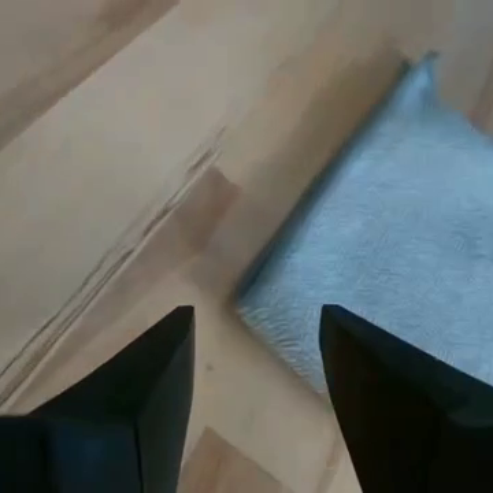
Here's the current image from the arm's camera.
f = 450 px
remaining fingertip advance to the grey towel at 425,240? Approx. 0.070 metres
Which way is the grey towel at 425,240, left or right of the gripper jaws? Right
